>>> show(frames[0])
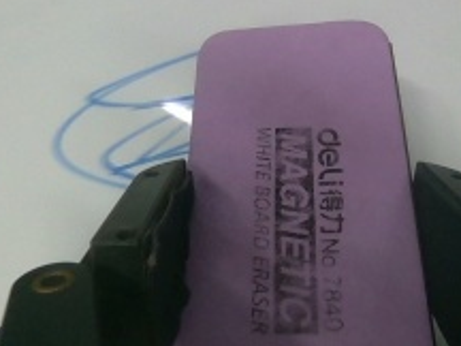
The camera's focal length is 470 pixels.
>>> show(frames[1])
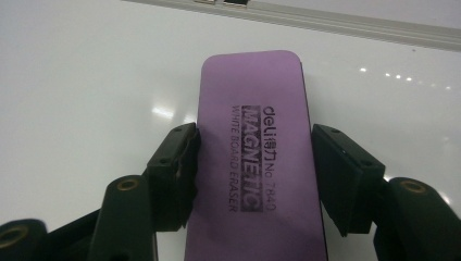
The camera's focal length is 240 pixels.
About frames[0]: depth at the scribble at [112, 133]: 15cm
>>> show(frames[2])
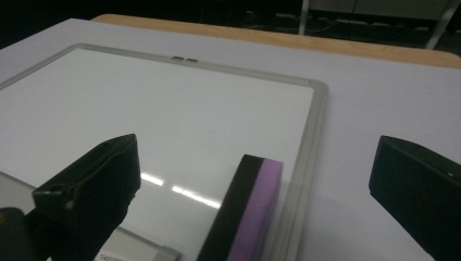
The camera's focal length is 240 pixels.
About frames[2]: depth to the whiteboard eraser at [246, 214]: 14cm
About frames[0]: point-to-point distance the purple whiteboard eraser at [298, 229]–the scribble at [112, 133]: 9cm
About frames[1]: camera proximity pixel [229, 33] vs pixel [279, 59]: pixel [279, 59]
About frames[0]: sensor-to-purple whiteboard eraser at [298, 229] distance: 9cm
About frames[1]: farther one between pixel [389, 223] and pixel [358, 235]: pixel [358, 235]
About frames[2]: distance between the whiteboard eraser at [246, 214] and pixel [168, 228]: 8cm
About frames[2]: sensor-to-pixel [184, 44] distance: 43cm
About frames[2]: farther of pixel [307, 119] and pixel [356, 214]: pixel [307, 119]
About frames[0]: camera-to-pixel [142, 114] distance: 15cm
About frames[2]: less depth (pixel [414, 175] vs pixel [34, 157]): pixel [414, 175]
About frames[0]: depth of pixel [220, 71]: 10cm
